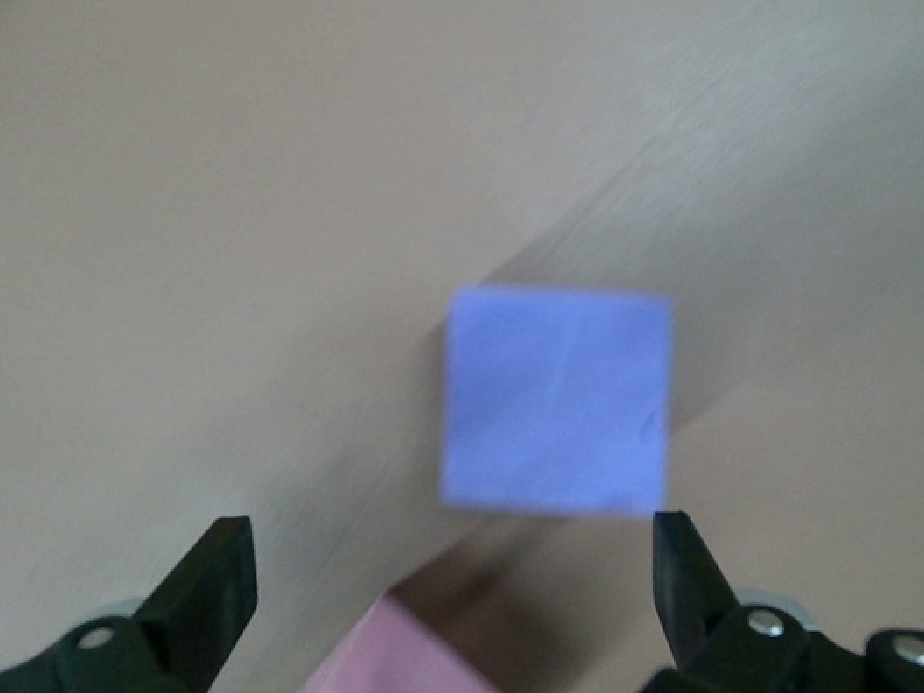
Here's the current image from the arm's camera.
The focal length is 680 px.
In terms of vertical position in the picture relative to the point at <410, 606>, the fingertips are further up.
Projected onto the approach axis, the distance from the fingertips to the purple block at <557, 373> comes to 2.3 cm.
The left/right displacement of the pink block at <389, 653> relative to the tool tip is 2.6 cm left.
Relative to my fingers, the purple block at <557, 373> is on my right.
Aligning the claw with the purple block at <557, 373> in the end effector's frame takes 2.6 cm right and 3.1 cm up.
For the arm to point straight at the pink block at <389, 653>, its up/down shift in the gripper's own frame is 7.4 cm down.
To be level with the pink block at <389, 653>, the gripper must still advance 5.5 cm.
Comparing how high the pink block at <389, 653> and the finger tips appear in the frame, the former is lower.
